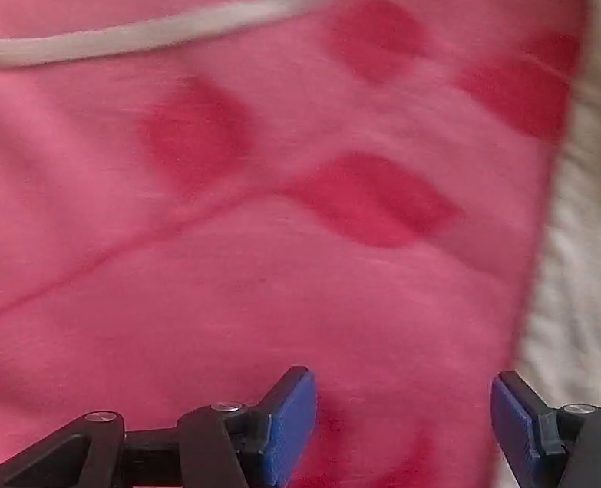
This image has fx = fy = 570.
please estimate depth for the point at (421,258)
7.0 in
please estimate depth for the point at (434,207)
7.3 in
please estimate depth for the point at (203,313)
6.5 in
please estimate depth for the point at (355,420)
6.4 in
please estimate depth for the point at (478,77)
8.4 in
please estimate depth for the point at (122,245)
6.6 in
